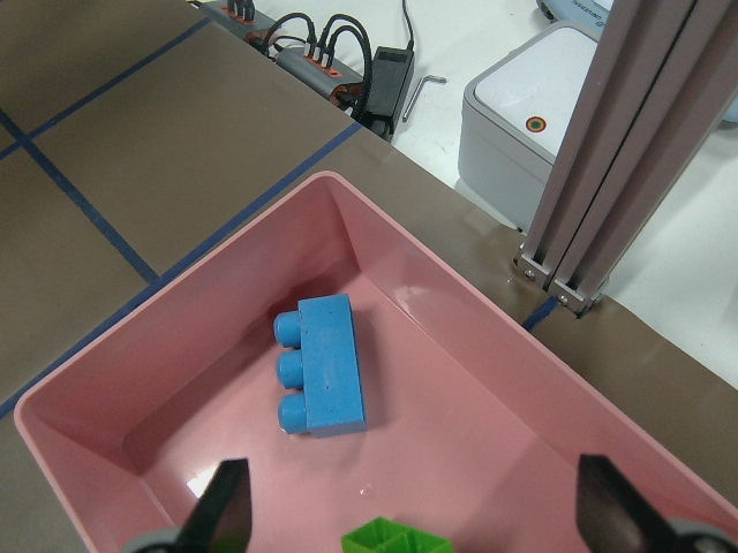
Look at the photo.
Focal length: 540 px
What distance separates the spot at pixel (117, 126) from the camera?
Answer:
0.538 metres
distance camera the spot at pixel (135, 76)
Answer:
0.569 metres
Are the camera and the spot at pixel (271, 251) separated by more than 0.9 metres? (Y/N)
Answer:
N
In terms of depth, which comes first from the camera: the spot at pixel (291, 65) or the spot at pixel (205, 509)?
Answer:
the spot at pixel (205, 509)
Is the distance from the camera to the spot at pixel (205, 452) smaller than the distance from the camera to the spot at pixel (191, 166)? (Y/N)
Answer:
Y
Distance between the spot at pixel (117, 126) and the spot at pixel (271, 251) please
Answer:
0.280 metres
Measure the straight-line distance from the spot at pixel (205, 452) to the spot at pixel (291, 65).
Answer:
0.447 metres
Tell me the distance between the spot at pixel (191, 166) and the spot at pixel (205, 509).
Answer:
0.438 metres
